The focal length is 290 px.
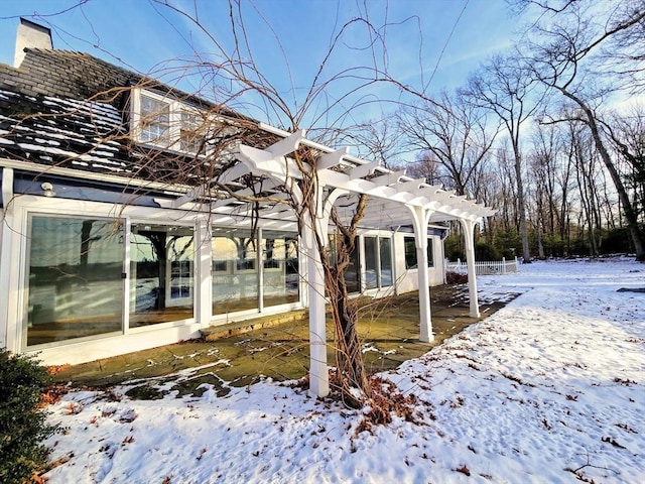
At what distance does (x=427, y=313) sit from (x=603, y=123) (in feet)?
69.0

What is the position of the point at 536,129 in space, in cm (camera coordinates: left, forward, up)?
(-1733, 2372, 909)

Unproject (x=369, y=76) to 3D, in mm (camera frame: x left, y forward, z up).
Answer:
(-369, 2311, 1307)

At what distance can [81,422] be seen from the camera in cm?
252

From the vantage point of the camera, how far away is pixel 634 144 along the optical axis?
1792cm

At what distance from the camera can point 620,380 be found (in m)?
3.23

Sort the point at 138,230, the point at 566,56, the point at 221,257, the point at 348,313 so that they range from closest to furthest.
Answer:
the point at 348,313 < the point at 138,230 < the point at 221,257 < the point at 566,56

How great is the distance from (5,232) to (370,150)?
448cm

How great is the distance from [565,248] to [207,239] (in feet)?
92.2

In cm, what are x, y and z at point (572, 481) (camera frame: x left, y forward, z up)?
(-158, 185, -151)

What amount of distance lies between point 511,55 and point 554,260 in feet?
49.6

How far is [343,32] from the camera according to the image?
2162 mm

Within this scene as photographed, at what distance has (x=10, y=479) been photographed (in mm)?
1591

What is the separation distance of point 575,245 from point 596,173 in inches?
246

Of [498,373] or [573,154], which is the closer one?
[498,373]

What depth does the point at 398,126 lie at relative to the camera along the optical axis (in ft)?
11.7

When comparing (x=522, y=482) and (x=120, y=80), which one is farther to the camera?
(x=120, y=80)

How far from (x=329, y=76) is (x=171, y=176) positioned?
282cm

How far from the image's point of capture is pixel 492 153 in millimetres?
22656

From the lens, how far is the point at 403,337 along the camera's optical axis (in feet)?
16.6

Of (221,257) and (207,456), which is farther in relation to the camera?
(221,257)

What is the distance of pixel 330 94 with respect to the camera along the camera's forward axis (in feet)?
8.11

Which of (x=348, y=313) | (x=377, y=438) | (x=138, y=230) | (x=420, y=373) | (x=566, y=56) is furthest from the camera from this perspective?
(x=566, y=56)
